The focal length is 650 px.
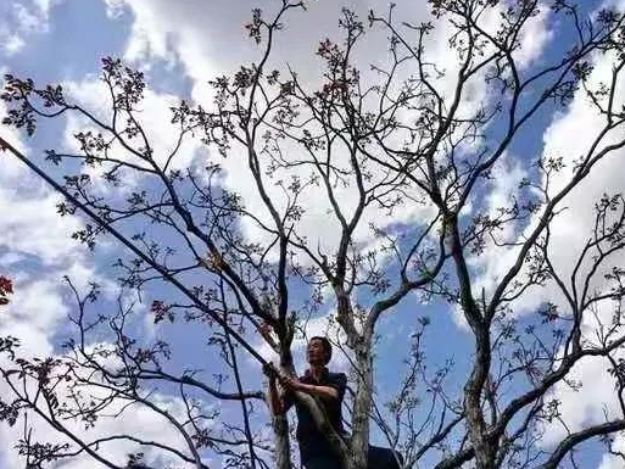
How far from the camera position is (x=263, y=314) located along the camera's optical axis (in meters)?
4.63

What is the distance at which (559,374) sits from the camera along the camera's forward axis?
19.4ft

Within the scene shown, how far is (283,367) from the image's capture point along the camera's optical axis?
4.76 meters

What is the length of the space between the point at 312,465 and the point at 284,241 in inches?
67.6

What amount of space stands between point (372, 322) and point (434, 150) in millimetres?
2059

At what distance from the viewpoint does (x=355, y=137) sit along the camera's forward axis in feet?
24.9

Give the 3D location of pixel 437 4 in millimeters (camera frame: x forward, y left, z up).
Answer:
(7178, -1388, 2531)

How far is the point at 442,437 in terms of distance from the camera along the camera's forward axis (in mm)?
8180

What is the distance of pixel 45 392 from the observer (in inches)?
188

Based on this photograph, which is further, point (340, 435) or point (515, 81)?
point (515, 81)

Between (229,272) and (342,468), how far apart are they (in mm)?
1907

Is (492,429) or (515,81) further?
(515,81)

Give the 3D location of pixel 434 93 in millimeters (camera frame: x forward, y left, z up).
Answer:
(7667, -1447, 1668)

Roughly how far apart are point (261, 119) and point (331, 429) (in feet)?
11.1

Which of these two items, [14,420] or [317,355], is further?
[14,420]

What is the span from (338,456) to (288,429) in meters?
0.43

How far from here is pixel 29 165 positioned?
2351mm

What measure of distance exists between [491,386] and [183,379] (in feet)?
12.6

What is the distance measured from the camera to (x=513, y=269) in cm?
652

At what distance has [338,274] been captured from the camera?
6823 millimetres

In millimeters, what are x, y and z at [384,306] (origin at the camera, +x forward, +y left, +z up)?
(6779, -762, -761)
